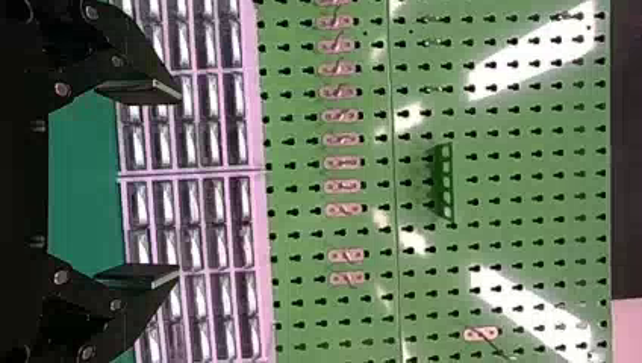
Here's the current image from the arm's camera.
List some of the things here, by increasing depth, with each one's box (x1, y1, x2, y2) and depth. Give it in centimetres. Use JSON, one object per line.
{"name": "silver metal part", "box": [130, 230, 151, 263], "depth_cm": 53.1}
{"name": "silver metal part", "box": [130, 183, 148, 225], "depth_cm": 53.2}
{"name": "silver metal part", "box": [154, 182, 174, 225], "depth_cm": 53.5}
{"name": "silver metal part", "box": [239, 178, 251, 221], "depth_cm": 53.7}
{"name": "silver metal part", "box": [162, 230, 179, 265], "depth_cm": 53.8}
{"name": "silver metal part", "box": [210, 227, 229, 269], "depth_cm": 54.0}
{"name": "silver metal part", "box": [236, 225, 254, 268], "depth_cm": 54.2}
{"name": "silver metal part", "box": [224, 319, 236, 358], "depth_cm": 55.2}
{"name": "silver metal part", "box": [250, 318, 260, 358], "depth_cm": 55.4}
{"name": "green pegboard", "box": [257, 0, 610, 363], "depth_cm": 70.2}

